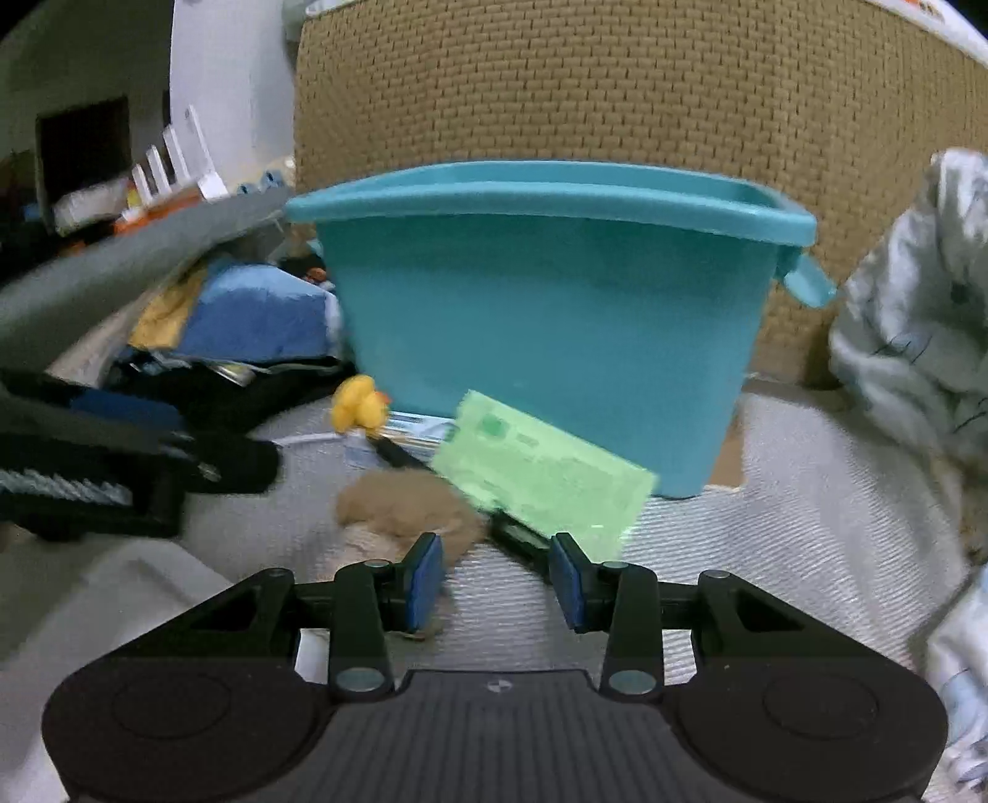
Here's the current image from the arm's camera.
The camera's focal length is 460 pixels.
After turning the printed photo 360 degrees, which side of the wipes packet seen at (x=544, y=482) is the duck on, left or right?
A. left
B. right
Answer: A.
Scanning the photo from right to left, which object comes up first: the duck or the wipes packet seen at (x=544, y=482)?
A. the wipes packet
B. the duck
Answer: A.
